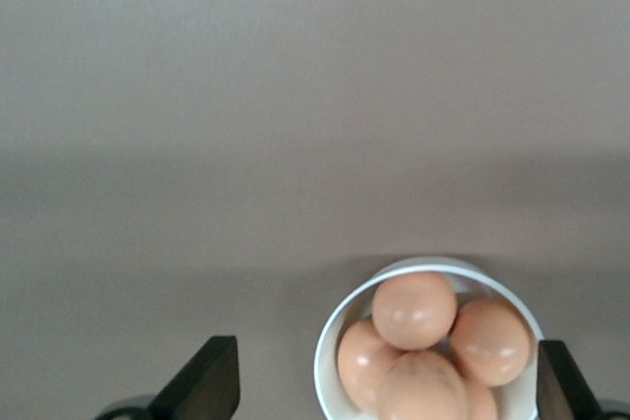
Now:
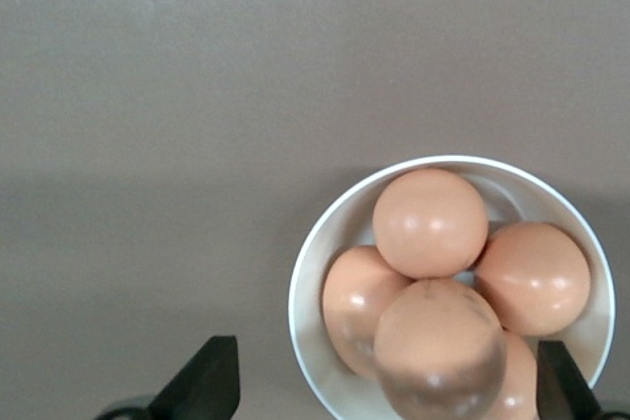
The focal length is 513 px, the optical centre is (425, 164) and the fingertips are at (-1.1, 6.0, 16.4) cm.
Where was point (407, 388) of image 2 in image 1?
out of view
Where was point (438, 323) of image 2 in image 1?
[418, 391]
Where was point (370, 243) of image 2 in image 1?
[370, 316]
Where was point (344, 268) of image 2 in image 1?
[353, 337]
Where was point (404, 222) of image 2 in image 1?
[395, 314]
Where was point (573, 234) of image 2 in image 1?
[520, 313]
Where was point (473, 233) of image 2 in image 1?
[445, 317]
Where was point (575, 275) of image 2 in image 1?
[517, 347]
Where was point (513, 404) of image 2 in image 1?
out of view
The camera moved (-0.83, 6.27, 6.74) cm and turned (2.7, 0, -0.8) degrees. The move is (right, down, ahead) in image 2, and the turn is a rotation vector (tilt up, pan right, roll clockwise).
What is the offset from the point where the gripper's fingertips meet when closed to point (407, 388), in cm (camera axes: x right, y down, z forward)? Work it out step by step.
In image 1: out of view, so can't triangulate
Estimated depth ~ 15.0 cm
Right of the camera = (x - centre x) * depth / focal length = (407 - 425) * 15.0 / 513 = -0.5 cm
Down from the camera = (y - centre y) * depth / focal length = (388 - 164) * 15.0 / 513 = 6.5 cm
Offset = (right, down, depth) - fingertips = (-0.5, 6.5, 15.0) - (-1.1, 6.0, 16.4) = (0.6, 0.5, -1.4) cm
Between the fingers? yes
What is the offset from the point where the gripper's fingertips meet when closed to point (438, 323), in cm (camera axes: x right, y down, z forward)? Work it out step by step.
In image 1: (418, 391)
Lens distortion: small
Without the rotation = (418, 391) rotated by (-2.7, 0, 0.8) degrees = (414, 420)
Disparity in y = 420 - 323 = 97 px
Pixels from centre = 420 - 164 = 256 px
Depth = (focal length * move down - pixels from centre * move ahead) / disparity = (513 * 6.27 - 256 * 6.74) / 97 = (3216.51 - 1725.44) / 97 = 1491.07 / 97 = 15.4 cm
Right of the camera = (x - centre x) * depth / focal length = (438 - 425) * 15.4 / 513 = 0.4 cm
Down from the camera = (y - centre y) * depth / focal length = (323 - 164) * 15.4 / 513 = 4.8 cm
Offset = (right, down, depth) - fingertips = (0.4, 4.8, 15.4) - (-1.1, 6.0, 16.4) = (1.5, -1.2, -1.0) cm
Between the fingers? maybe
